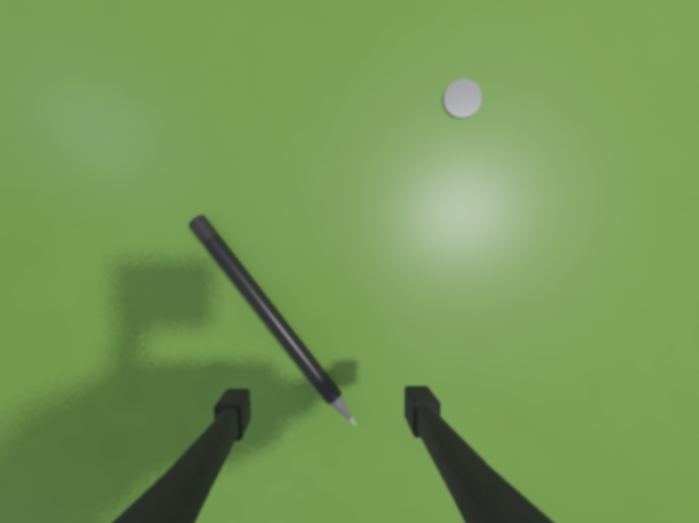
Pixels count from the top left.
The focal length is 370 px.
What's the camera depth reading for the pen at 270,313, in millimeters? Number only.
201

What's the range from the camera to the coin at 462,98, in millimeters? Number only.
208

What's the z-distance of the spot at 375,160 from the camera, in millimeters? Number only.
210

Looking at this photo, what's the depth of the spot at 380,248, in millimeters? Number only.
212

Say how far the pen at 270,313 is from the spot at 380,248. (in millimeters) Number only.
71

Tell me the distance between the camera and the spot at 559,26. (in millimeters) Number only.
210

